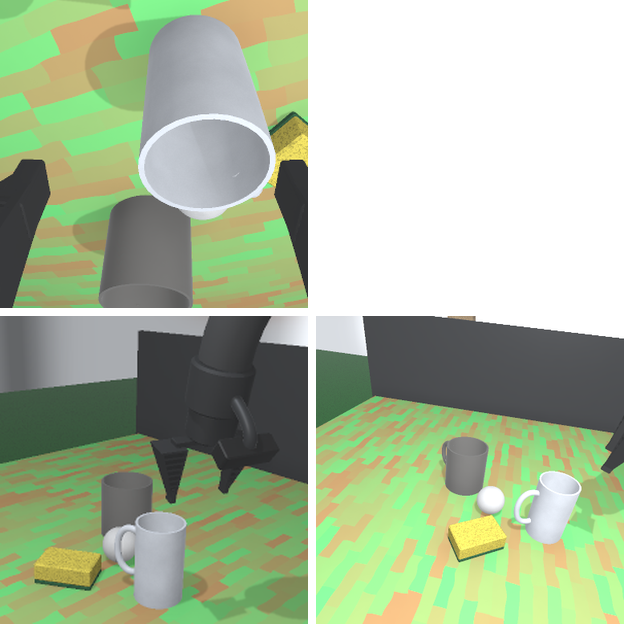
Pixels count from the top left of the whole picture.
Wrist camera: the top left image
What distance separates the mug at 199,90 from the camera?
0.175 meters.

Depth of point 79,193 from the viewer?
0.381 meters.

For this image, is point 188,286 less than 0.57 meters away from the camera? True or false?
True.

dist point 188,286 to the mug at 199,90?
0.217 meters.

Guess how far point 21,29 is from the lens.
0.255 meters.

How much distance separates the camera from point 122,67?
0.276 meters.

